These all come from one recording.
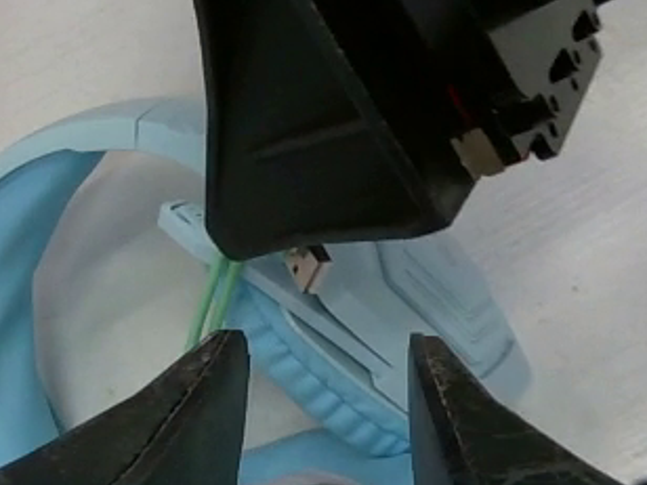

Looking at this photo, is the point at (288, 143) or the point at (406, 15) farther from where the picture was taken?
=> the point at (288, 143)
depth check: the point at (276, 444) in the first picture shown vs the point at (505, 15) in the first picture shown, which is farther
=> the point at (276, 444) in the first picture shown
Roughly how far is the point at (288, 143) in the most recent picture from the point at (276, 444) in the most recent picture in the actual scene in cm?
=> 16.1 cm
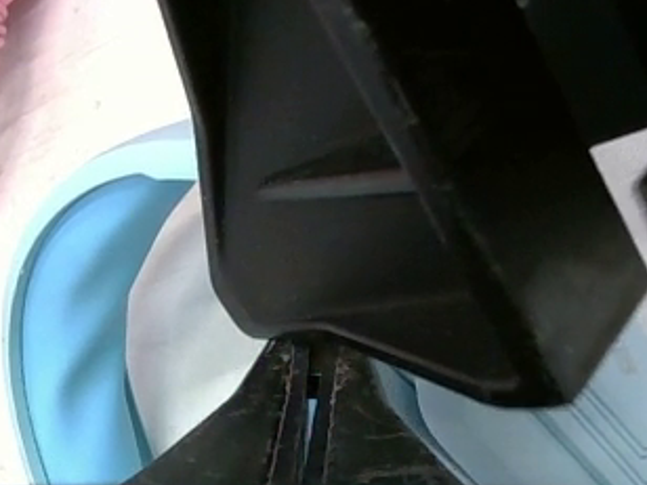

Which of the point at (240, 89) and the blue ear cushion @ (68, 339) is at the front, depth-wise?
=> the point at (240, 89)
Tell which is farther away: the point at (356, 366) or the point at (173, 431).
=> the point at (173, 431)
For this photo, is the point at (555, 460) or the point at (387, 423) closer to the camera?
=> the point at (387, 423)
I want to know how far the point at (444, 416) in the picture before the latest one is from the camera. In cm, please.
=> 10.0 cm
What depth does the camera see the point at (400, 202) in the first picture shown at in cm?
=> 16.0 cm
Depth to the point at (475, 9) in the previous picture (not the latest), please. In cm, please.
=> 13.0 cm
